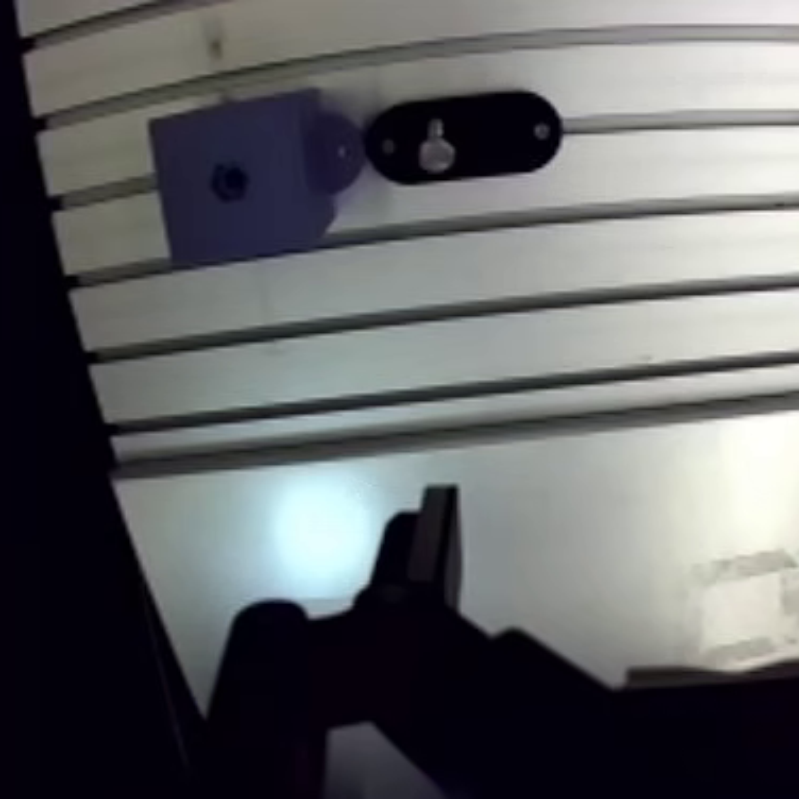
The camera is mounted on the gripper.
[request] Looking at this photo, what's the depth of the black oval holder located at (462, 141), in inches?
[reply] 16.5 in
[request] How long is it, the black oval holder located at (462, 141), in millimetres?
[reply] 107 mm
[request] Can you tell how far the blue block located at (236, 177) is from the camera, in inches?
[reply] 14.6 in
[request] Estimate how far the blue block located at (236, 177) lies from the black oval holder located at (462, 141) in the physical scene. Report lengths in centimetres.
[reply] 12.1 cm
